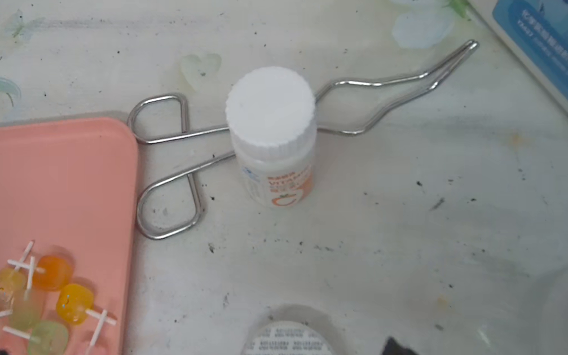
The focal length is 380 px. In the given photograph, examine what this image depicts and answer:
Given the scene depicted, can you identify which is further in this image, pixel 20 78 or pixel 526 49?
pixel 20 78

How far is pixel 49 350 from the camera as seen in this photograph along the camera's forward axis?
8.33 inches

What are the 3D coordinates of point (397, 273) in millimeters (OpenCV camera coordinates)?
(59, 49, 233)

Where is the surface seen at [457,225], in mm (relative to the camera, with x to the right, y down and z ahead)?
(93, 24, 242)

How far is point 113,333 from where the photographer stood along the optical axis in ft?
0.708

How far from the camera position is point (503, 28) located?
10.44 inches

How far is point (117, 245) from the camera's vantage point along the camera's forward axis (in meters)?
0.235

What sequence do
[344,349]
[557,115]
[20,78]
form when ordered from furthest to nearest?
[20,78] → [557,115] → [344,349]

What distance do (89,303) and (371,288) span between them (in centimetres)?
16.8

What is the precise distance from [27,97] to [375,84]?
28.2 centimetres

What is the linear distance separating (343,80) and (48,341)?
0.819 feet

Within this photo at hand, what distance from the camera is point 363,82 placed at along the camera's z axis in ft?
0.905

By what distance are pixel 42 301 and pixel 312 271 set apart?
0.562 ft

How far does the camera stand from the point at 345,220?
24.4 centimetres

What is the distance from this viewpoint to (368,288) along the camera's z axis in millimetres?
231

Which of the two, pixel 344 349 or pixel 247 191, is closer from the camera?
pixel 344 349

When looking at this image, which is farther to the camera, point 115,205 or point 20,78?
point 20,78

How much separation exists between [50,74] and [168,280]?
205 millimetres

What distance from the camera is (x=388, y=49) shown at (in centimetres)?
28.7

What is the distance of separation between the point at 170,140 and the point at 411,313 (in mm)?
178

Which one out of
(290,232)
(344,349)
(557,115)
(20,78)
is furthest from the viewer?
(20,78)

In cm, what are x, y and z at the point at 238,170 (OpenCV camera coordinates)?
(-3.3, -0.5, 25.7)

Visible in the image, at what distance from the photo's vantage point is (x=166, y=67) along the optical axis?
292mm
